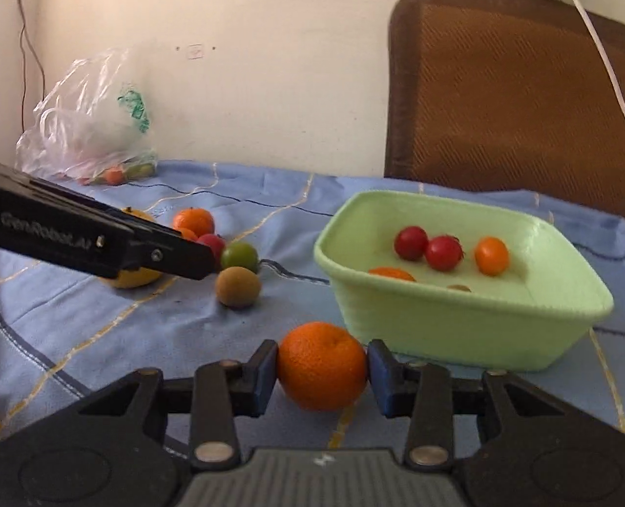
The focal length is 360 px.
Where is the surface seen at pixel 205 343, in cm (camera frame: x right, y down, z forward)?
(-6.2, 5.2, 20.0)

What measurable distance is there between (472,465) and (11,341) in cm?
26.8

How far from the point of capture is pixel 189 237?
0.286 metres

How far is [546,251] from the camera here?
0.816 feet

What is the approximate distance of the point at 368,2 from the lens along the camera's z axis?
392 mm

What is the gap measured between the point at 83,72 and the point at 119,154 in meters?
0.180

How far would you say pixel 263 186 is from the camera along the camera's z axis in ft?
1.687

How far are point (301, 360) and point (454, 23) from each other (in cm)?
41.7

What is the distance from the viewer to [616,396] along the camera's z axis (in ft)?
0.488

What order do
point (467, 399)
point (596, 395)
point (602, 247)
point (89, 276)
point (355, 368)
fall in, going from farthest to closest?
point (602, 247)
point (89, 276)
point (596, 395)
point (355, 368)
point (467, 399)

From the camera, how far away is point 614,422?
132 mm

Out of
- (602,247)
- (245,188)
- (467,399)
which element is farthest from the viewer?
(245,188)

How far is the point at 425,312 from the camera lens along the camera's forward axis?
16.6 cm

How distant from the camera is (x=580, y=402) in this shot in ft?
0.492

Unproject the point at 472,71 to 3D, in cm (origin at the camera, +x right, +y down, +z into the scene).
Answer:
(19.0, -22.0, 36.8)

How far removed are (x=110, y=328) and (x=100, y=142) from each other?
1.526 ft

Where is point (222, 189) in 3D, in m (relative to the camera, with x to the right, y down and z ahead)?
(-0.130, -0.093, 0.513)

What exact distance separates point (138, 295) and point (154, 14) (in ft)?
1.804

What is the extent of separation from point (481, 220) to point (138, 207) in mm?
388

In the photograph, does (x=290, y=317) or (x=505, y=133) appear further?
(x=505, y=133)

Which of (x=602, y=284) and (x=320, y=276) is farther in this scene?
(x=320, y=276)

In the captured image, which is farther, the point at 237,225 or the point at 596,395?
the point at 237,225

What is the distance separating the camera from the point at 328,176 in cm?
50.4
